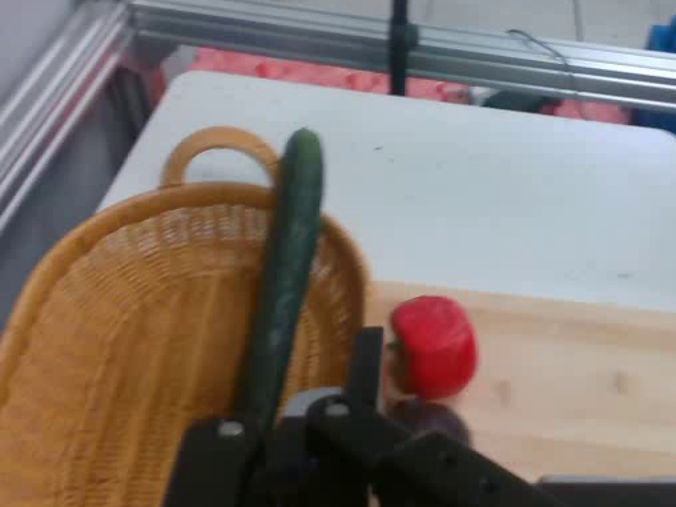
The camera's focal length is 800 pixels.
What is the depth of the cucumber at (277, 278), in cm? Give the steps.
True span ~ 3.4 cm
Opposite edges: (260, 275), (306, 284)
Span in pixels = sqrt((306 - 260)**2 + (284 - 275)**2) = 47 px
Depth = focal length * true span / span in pixels = 800 * 3.4 / 47 = 57.9 cm
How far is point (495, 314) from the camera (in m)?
0.683
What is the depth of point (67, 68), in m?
0.785
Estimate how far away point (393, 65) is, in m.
0.954
